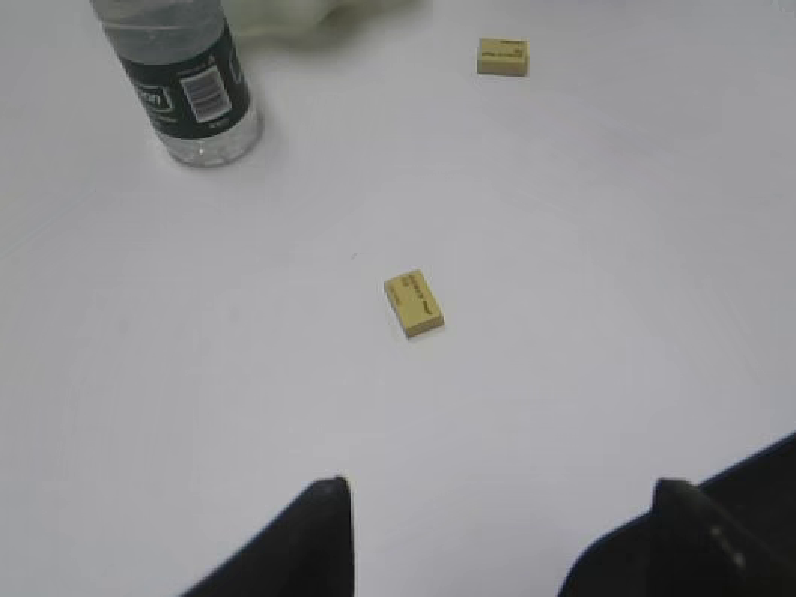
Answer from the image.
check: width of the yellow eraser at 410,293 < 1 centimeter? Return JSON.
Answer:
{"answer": false}
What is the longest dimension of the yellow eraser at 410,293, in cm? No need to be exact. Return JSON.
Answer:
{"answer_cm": 3}
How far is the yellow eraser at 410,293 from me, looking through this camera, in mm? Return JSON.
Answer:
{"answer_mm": 386}
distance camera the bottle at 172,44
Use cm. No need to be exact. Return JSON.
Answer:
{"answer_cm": 37}
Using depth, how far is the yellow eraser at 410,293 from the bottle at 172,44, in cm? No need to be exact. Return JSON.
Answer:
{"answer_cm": 17}
